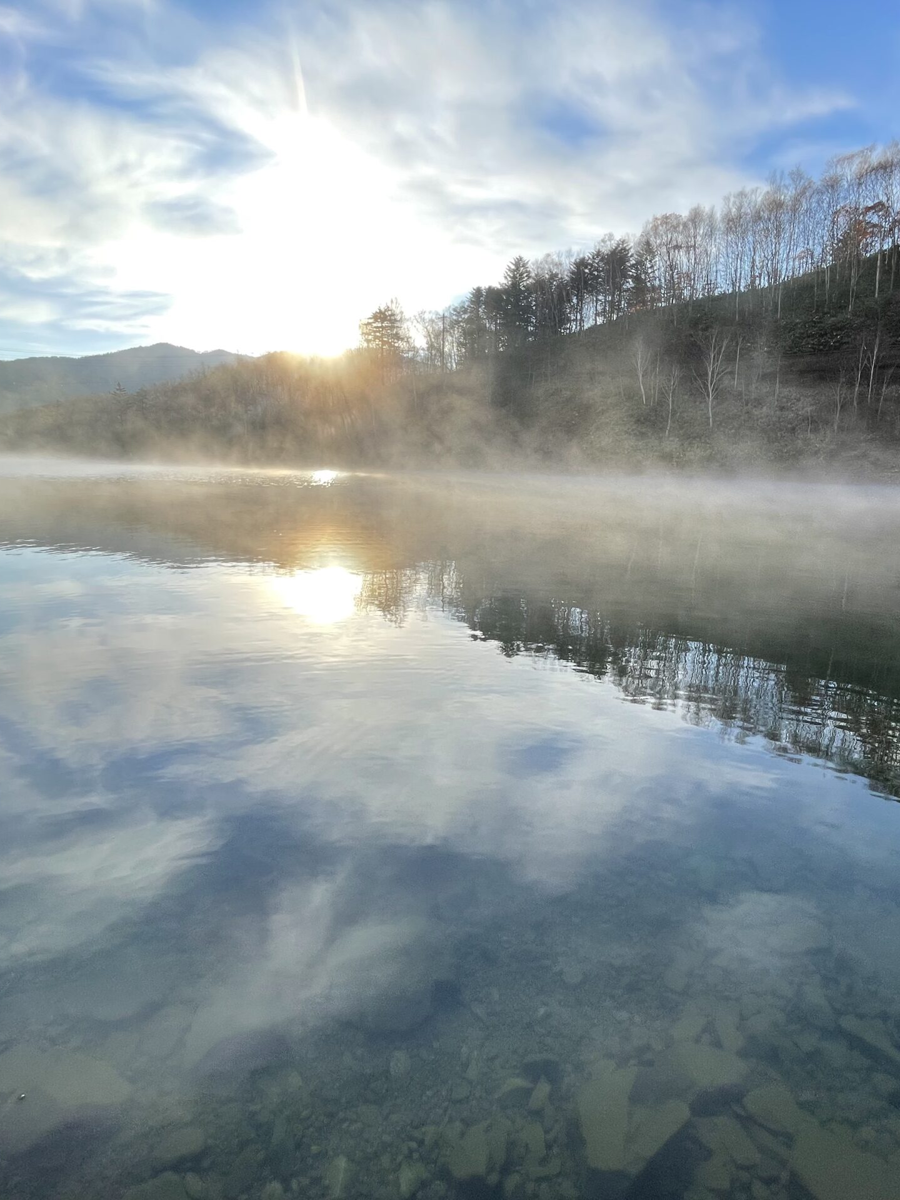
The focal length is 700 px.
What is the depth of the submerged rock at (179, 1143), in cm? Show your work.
Edge pixels: (151, 1155), (206, 1134)
Real size ≈ 30.2 cm
Apparent size = sqrt((206 - 151)^2 + (1155 - 1134)^2) = 59 px
Distance from the camera = focal length * real size / apparent size = 700 * 30.2 / 59 = 358.3 cm
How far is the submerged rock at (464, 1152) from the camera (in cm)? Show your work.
Edge pixels: (471, 1126), (470, 1179)
Real size ≈ 27.3 cm
Apparent size = sqrt((471 - 470)^2 + (1179 - 1126)^2) = 53 px
Distance from the camera = focal length * real size / apparent size = 700 * 27.3 / 53 = 360.6 cm
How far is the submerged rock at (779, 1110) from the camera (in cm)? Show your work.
Edge pixels: (749, 1091), (798, 1132)
Real size ≈ 35.7 cm
Apparent size = sqrt((798 - 749)^2 + (1132 - 1091)^2) = 64 px
Distance from the camera = focal length * real size / apparent size = 700 * 35.7 / 64 = 390.5 cm
